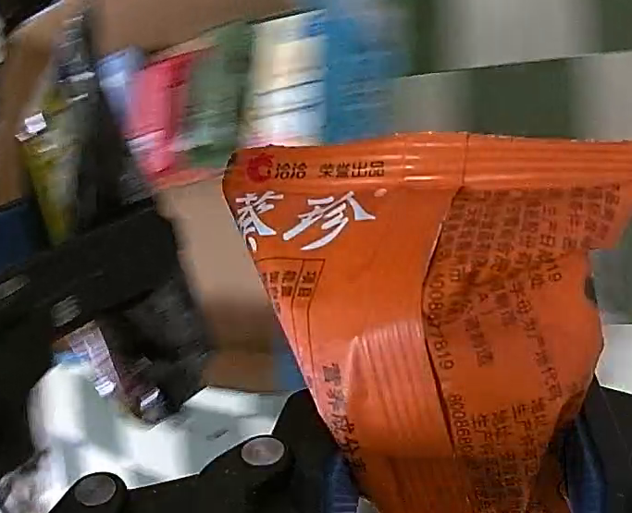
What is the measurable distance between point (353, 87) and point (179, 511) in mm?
235

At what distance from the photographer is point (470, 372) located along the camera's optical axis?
0.256 feet

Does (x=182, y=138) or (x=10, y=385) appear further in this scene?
(x=182, y=138)

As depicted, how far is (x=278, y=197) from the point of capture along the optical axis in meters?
0.090

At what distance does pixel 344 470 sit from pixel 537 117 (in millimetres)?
270

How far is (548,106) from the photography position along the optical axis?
0.297m

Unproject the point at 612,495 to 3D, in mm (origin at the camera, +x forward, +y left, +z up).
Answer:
(65, -38, -34)

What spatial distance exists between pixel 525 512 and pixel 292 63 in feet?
0.970

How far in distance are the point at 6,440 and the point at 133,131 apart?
0.385 metres

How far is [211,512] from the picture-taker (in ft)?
0.230

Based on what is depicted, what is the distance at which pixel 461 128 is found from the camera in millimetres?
326

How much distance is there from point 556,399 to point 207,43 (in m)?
0.384

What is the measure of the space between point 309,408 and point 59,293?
7.4cm

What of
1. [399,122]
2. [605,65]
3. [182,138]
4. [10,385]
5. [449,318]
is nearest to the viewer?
[449,318]

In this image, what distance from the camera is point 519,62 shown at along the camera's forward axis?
30.6cm

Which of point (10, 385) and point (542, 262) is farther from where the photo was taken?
point (10, 385)

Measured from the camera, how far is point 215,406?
1.434ft

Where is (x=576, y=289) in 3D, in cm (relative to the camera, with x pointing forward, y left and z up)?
(7.8, -3.8, -0.5)

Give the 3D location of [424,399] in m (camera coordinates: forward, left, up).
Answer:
(0.080, -0.015, -0.021)

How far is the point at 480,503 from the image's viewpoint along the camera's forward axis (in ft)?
0.281

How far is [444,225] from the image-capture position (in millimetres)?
80

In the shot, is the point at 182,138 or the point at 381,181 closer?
the point at 381,181

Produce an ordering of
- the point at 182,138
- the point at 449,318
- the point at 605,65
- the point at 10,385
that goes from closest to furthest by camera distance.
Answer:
the point at 449,318
the point at 10,385
the point at 605,65
the point at 182,138
